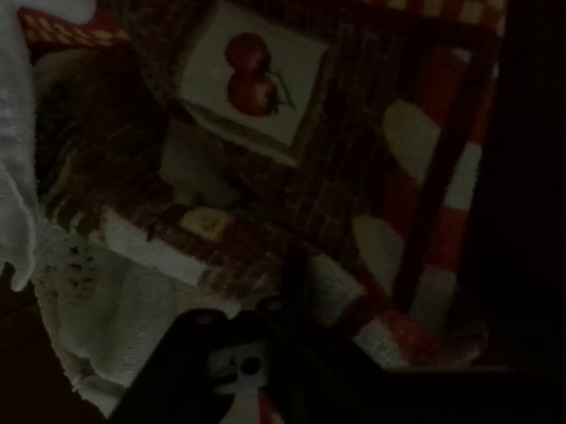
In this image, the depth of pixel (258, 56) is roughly 16.6 centimetres.
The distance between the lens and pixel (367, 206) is 15.5 centimetres.
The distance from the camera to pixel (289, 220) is 16.8 centimetres.
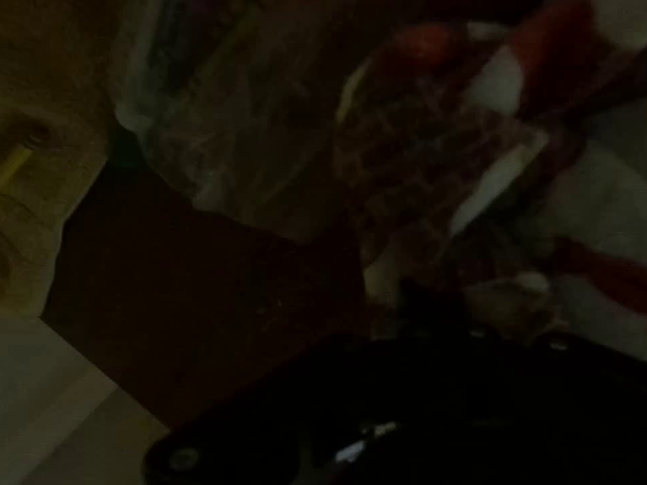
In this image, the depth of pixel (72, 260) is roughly 34.1 centimetres.
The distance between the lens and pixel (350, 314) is 24.5 centimetres.
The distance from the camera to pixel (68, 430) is 147.5 centimetres.
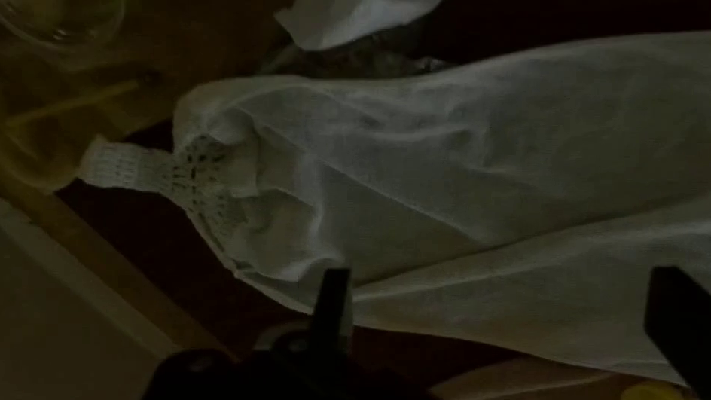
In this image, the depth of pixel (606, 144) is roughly 40.0 centimetres.
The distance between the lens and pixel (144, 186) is 52.7 centimetres.
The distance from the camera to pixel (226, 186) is 49.3 centimetres.
